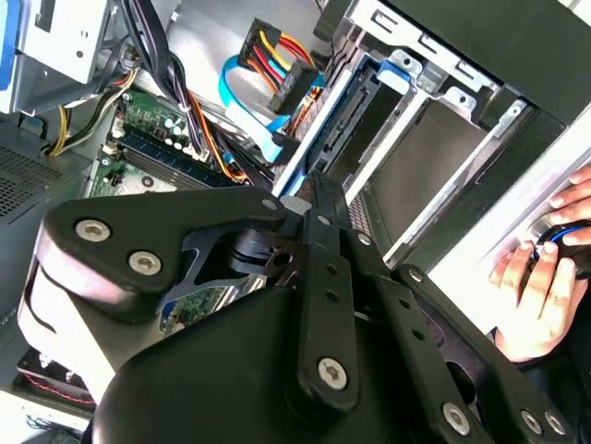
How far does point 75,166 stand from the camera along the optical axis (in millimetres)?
355

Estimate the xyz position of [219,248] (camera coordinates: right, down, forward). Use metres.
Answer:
(-0.023, 0.009, 0.110)

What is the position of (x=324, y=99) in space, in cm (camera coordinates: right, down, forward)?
(1.7, -7.0, 21.2)

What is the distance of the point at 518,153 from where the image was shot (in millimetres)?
183

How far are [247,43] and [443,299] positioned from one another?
15.0 cm

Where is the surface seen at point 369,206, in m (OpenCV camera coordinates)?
(0.070, -0.012, 0.339)

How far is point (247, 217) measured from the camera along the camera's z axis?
0.336 feet

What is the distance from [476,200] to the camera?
0.197 metres

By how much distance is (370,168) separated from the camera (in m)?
0.211

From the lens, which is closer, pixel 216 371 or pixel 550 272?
pixel 216 371

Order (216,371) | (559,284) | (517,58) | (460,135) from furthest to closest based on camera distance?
(559,284), (460,135), (517,58), (216,371)

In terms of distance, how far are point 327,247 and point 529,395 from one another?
0.062 metres

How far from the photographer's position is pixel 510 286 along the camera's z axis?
0.404 meters

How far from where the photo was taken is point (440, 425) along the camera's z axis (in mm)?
64

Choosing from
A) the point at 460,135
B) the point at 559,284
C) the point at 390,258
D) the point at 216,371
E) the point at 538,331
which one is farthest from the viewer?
the point at 538,331

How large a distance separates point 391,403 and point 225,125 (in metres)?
0.318

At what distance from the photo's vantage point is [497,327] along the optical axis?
48.7 cm

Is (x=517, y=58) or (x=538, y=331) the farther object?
(x=538, y=331)

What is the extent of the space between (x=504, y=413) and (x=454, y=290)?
40.7cm

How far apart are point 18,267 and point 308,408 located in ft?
1.161

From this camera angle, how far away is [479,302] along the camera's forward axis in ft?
1.528

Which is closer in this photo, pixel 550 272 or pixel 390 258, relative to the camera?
pixel 390 258

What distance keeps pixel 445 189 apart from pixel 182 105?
0.198 m
